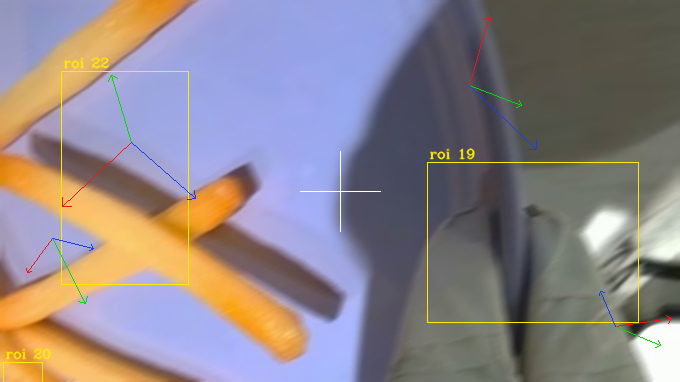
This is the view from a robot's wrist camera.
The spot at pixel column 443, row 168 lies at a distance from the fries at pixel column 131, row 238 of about 7.4 cm.
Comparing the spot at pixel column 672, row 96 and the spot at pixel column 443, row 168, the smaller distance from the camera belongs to the spot at pixel column 443, row 168.
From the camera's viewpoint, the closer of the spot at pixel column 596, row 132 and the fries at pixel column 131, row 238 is the fries at pixel column 131, row 238.
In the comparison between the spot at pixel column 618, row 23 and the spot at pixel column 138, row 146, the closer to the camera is the spot at pixel column 138, row 146.
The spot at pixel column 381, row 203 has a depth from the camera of 15.1 cm.
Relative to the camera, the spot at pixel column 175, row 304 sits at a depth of 18.3 cm.
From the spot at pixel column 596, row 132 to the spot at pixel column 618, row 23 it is 3.4 cm.
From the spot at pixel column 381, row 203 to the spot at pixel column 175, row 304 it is 6.2 cm.
